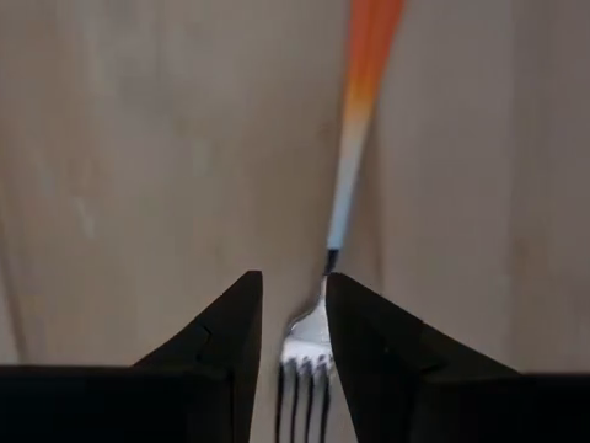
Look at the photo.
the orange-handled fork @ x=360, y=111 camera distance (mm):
139
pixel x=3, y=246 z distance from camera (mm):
135
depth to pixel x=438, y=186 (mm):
147
